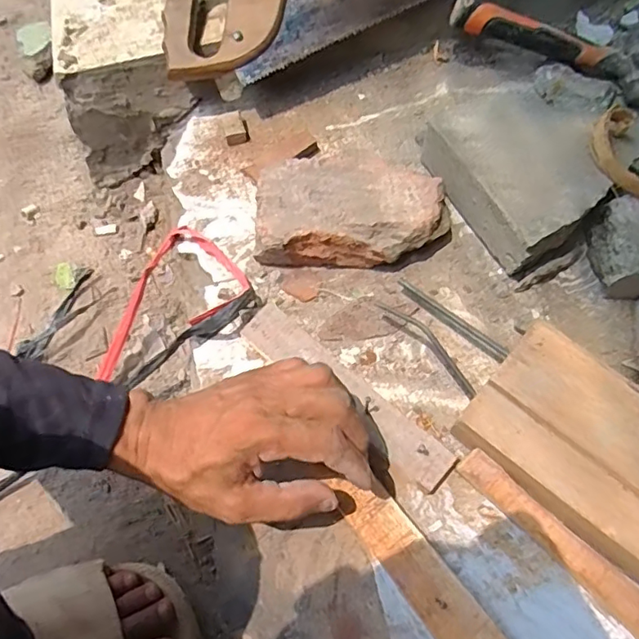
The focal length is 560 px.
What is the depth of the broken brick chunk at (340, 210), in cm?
49.6
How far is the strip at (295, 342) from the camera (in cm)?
44.9
